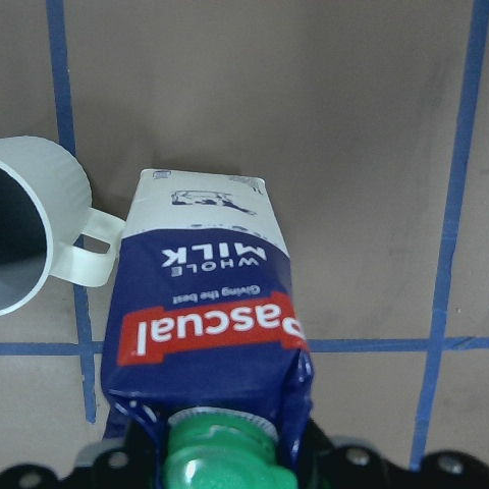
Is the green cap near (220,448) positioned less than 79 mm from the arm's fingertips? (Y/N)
Y
